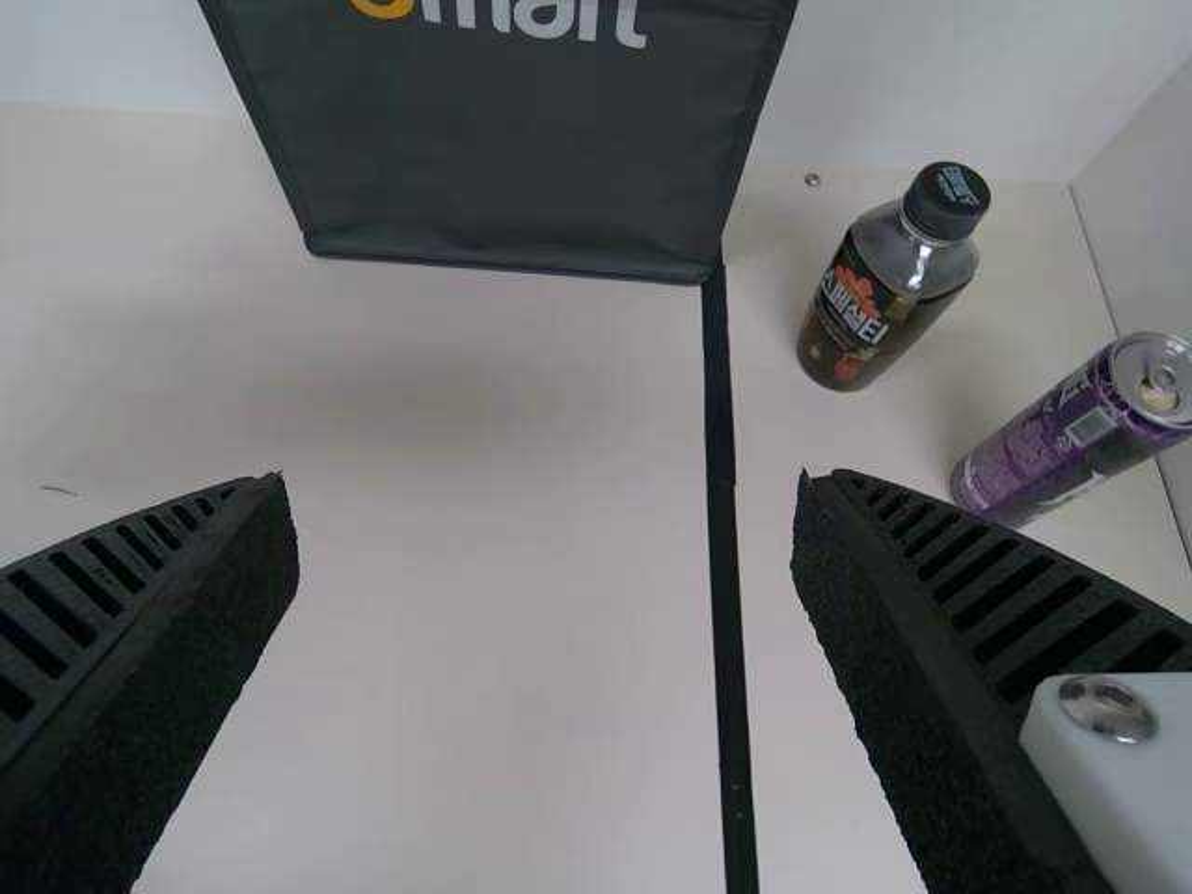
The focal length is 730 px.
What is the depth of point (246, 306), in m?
0.506
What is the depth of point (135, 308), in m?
0.499
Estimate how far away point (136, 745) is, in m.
0.071
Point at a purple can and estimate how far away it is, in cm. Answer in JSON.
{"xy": [1062, 440], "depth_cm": 38.4}
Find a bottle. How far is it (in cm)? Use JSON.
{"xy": [891, 280], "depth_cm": 40.9}
